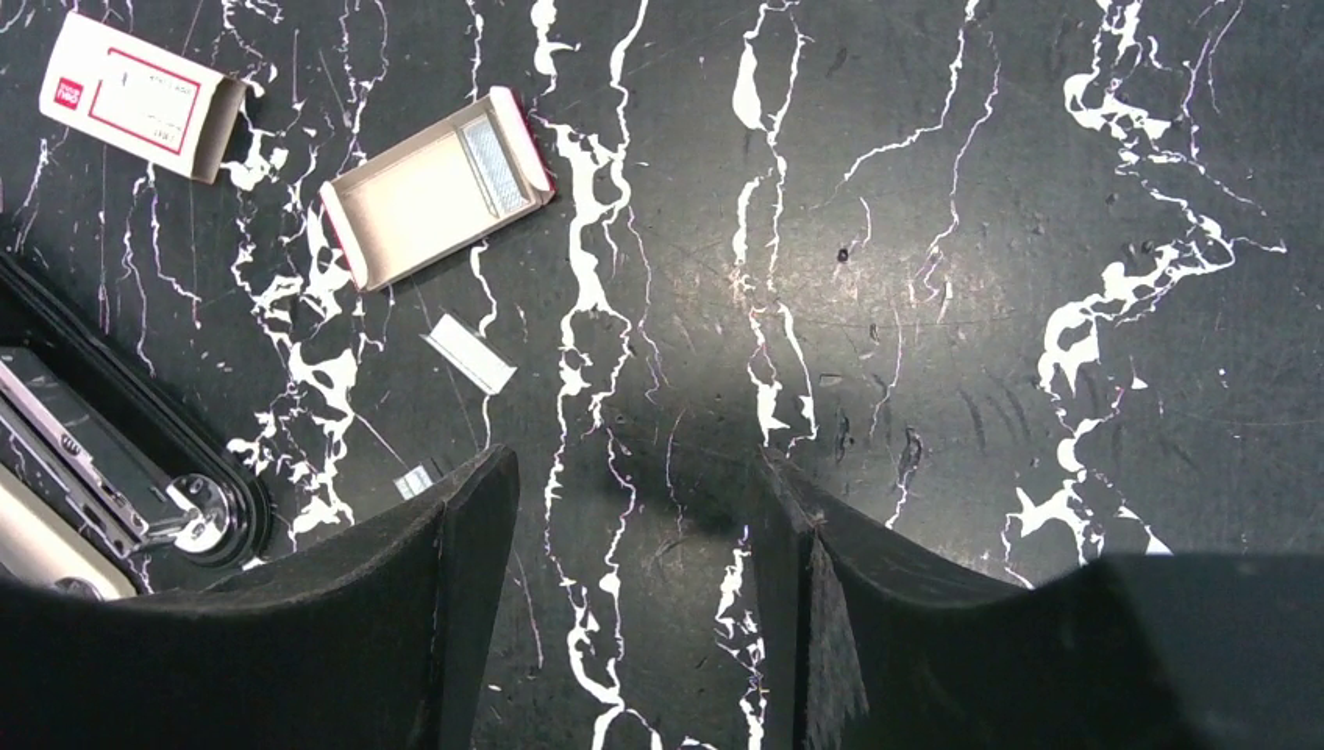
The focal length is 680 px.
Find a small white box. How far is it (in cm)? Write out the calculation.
Position in the image: (125, 92)
Opposite edges: (50, 61), (229, 136)
Apparent size = √((229 - 50)² + (136 - 61)²) = 194 px
Actual size ≈ 7.1 cm
Depth = focal length · actual size / apparent size = 680 · 7.1 / 194 = 24.9 cm
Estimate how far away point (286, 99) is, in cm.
24.3
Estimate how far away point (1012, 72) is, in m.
0.202
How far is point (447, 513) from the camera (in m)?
0.102
